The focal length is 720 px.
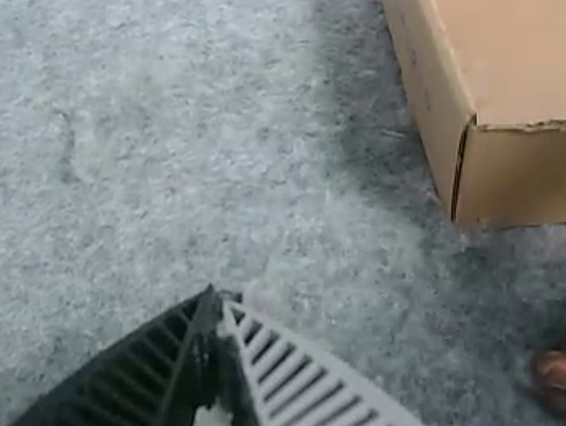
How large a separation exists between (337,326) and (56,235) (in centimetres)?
10.8

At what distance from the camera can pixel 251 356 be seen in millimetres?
112

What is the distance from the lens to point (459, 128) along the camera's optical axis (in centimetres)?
20.8

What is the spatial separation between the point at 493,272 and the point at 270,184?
8.4 centimetres

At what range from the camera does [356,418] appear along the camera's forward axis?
0.314ft

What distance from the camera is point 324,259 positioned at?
0.780 ft

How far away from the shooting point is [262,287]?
233 mm

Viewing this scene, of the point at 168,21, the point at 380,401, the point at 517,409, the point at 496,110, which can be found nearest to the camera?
the point at 380,401

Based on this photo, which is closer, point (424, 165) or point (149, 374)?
point (149, 374)

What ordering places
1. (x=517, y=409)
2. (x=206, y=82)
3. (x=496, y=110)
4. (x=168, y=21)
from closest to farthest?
(x=517, y=409), (x=496, y=110), (x=206, y=82), (x=168, y=21)

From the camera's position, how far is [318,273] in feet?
0.769

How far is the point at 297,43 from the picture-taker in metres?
0.318

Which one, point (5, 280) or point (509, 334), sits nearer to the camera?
point (509, 334)

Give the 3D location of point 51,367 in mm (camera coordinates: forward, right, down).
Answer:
(222, -72, 48)

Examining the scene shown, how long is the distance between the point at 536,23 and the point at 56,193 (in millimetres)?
208

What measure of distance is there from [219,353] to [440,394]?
0.336ft

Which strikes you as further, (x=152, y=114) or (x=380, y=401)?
(x=152, y=114)

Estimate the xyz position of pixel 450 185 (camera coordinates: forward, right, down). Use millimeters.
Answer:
(228, 53, -9)

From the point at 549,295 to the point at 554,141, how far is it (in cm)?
4.8

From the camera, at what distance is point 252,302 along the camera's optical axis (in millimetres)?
229

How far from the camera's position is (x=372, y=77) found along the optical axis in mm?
296

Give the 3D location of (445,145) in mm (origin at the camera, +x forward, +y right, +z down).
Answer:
(229, 51, -21)
